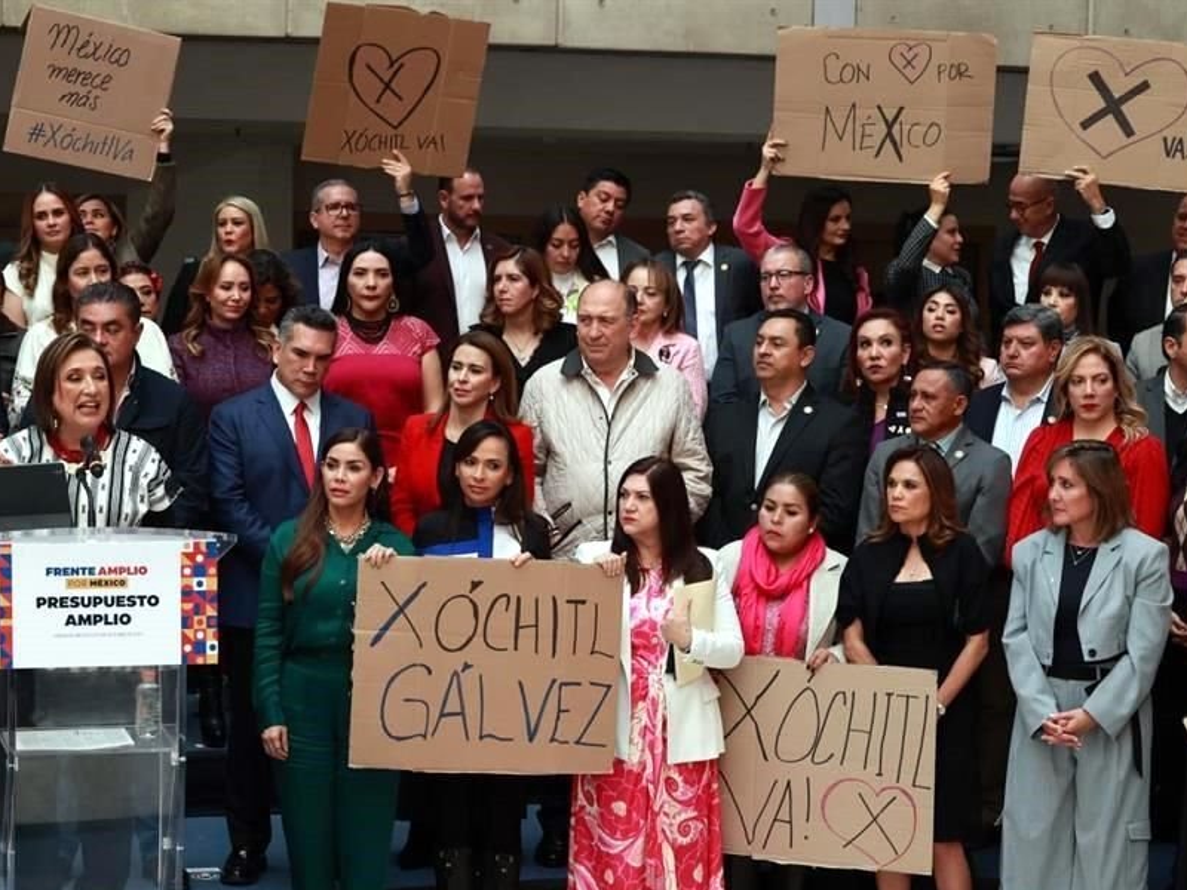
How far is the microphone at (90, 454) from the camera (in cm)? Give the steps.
Edge pixels: (96, 436), (92, 476)
Physical size across the line of sight ≈ 12.2 cm
Apparent size = √((96 − 92)² + (476 − 436)²) = 40 px
Focal length ≈ 2320 px
Depth = focal length × physical size / apparent size = 2320 × 12.2 / 40 = 707.6 cm
